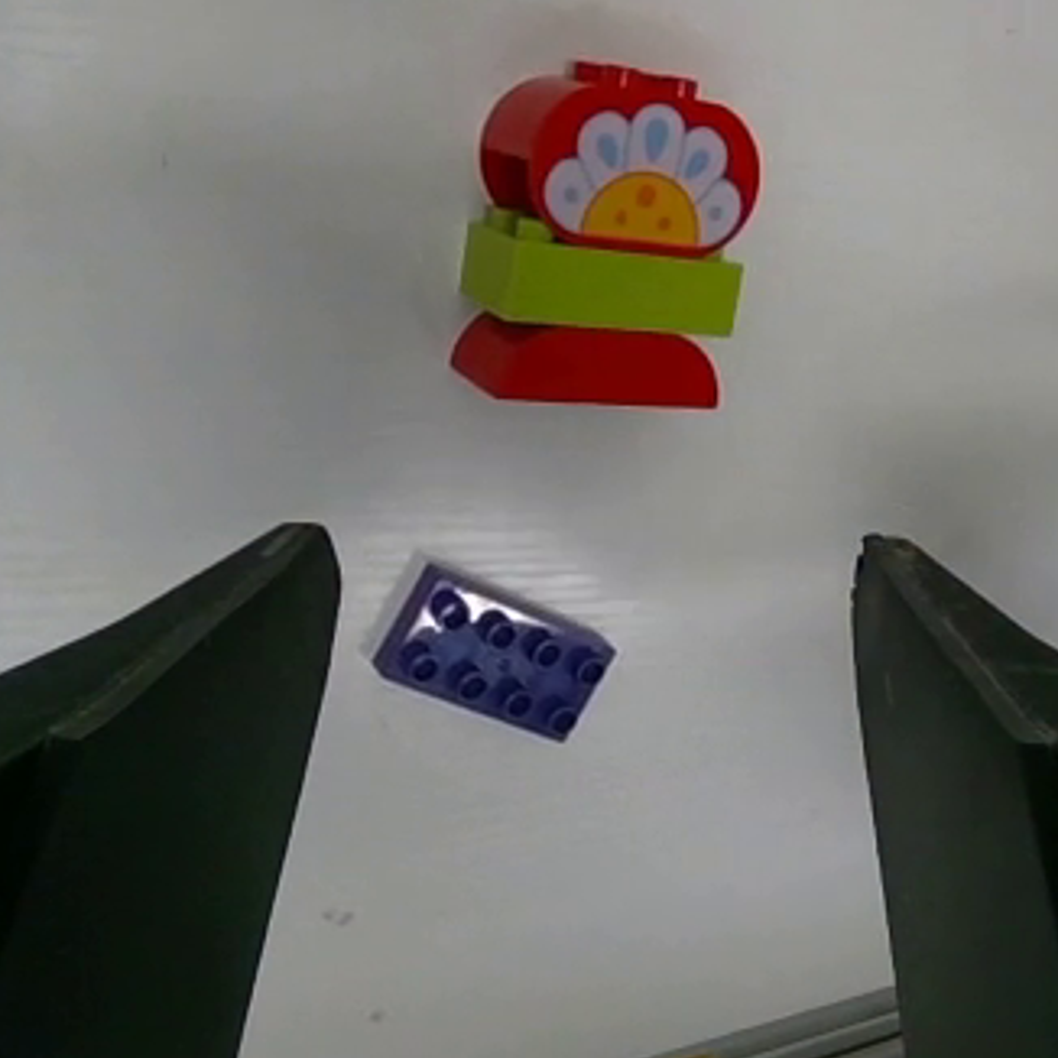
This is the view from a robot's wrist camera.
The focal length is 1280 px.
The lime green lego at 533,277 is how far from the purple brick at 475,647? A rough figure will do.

About 108 mm apart.

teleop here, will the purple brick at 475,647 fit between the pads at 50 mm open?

Yes.

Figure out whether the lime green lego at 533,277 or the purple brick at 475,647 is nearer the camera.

The lime green lego, by the look of it.

